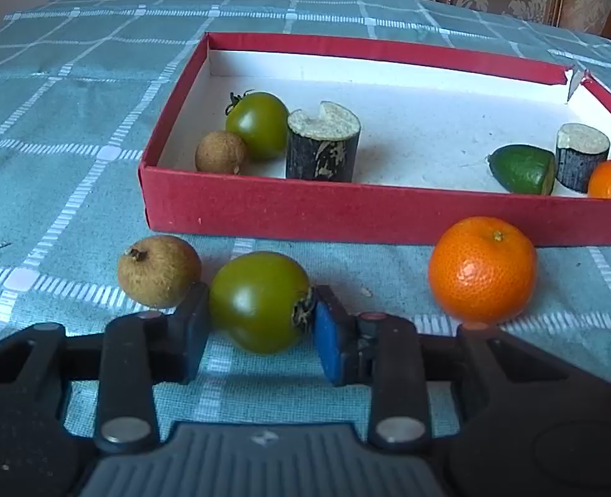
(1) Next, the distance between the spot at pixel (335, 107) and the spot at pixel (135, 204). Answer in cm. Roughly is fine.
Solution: About 11cm apart.
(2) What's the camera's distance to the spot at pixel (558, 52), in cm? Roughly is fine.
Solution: It's roughly 49cm from the lens.
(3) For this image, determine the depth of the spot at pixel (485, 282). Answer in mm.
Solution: 157mm or so.
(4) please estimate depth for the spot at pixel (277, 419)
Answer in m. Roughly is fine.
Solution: About 0.14m.
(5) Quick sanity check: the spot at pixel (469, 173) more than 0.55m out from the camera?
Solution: No.
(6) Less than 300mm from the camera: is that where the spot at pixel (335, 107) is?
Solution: Yes.
